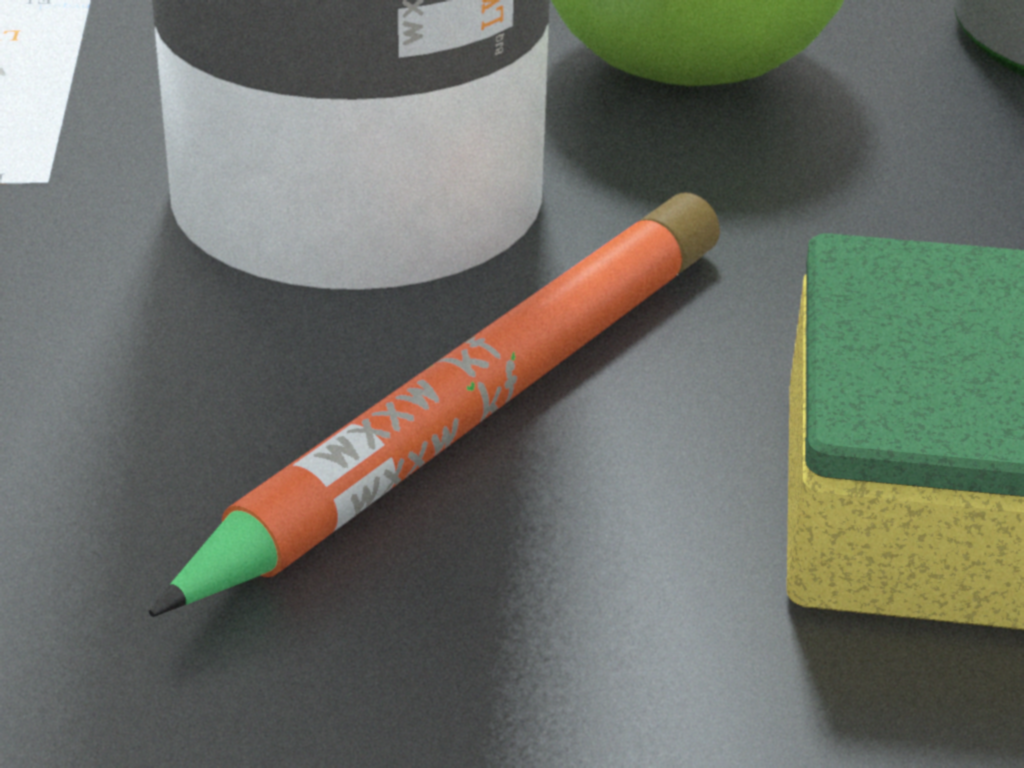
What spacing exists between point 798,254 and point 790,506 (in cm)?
8.7

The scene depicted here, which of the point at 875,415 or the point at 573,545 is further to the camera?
the point at 573,545

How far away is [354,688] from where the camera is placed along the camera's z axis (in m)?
0.277

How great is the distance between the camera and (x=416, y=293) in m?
0.363

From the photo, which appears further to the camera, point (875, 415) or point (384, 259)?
point (384, 259)

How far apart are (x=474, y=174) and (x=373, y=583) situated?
0.312 ft

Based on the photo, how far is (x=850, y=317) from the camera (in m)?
0.301

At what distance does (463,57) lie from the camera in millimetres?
343

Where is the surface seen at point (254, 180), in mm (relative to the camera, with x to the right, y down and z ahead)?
(-48, -38, 354)

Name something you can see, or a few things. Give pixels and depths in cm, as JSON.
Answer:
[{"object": "marker", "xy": [442, 403], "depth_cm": 31.6}]

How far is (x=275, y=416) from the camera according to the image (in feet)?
1.083

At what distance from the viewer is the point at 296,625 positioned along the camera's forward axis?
288 mm

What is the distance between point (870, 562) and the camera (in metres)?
0.285

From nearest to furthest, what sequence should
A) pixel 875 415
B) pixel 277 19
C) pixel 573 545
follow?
pixel 875 415
pixel 573 545
pixel 277 19

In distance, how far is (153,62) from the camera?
0.438m

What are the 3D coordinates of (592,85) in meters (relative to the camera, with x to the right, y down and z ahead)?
(0.018, -0.068, 0.434)

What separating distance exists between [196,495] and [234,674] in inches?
1.67

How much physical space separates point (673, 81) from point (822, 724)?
0.614 ft
